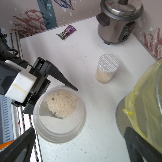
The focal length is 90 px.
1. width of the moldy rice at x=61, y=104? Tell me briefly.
The moldy rice at x=61, y=104: about 58 mm.
